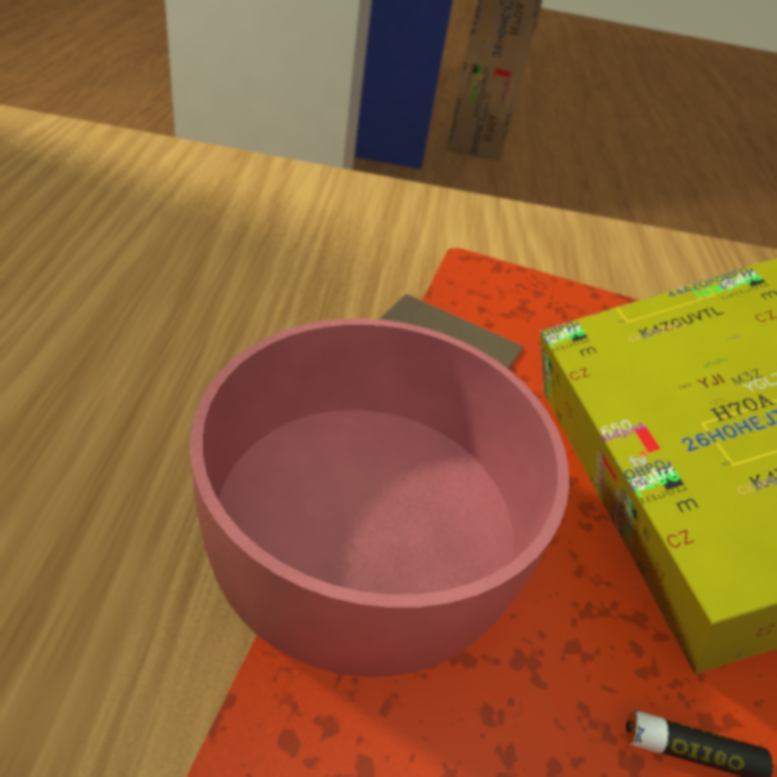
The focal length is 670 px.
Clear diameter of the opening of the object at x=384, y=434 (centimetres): 12.4 centimetres
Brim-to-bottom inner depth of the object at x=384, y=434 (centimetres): 4.8 centimetres
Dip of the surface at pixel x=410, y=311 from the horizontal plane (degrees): 0 deg
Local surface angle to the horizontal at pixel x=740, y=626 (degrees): 90 deg
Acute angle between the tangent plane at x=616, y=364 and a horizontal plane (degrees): 21 deg
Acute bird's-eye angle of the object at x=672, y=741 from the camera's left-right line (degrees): 13 deg
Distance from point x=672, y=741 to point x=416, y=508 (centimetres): 11.8 centimetres
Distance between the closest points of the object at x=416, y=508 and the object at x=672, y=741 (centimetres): 5.1 centimetres
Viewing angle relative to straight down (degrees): 47 deg
